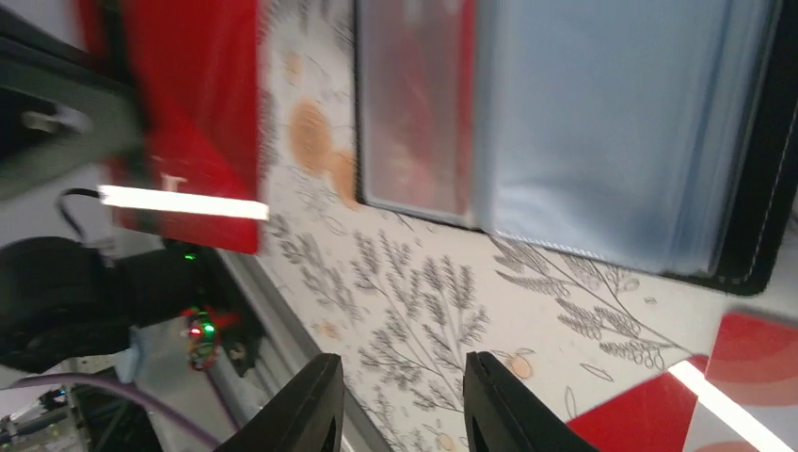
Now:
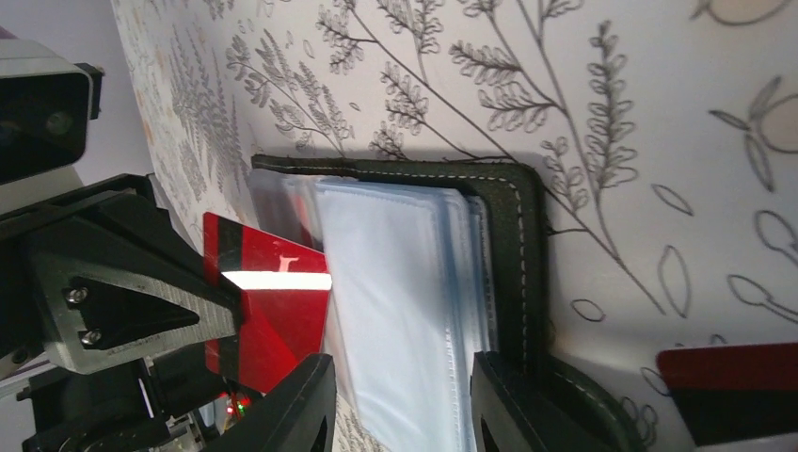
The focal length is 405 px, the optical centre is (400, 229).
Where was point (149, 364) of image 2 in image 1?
[112, 262]
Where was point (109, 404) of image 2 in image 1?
[68, 292]
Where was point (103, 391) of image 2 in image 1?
[60, 277]
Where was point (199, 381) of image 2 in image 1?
[171, 288]
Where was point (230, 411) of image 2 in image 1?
[195, 331]
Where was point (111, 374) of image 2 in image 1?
[69, 261]
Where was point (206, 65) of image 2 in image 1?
out of view
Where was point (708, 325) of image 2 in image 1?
out of view
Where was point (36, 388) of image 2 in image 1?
out of view
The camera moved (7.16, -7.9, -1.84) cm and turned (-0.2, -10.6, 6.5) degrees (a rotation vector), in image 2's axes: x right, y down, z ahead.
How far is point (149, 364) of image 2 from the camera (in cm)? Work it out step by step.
Match in image 1: (112, 262)
Lens distortion: small
Corrected for the turn = (112, 262) rotated by (0.2, 10.6, -6.5) degrees = (217, 282)
Disparity in y = 282 - 364 = -82 px
Pixels from centre = 282 - 229 = 53 px
Depth = (focal length * move down - pixels from centre * move ahead) / disparity = (405 * (-7.9) - 53 * (-1.84)) / (-82) = (-3199.5 - (-97.52)) / (-82) = -3101.98 / (-82) = 37.8 cm
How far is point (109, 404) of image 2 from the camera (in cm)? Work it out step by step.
Match in image 1: (68, 292)
Lens distortion: small
Corrected for the turn = (68, 292) rotated by (0.2, 10.6, -6.5) degrees = (186, 312)
Disparity in y = 312 - 404 = -92 px
Pixels from centre = 312 - 229 = 83 px
Depth = (focal length * move down - pixels from centre * move ahead) / disparity = (405 * (-7.9) - 83 * (-1.84)) / (-92) = (-3199.5 - (-152.72)) / (-92) = -3046.78 / (-92) = 33.1 cm
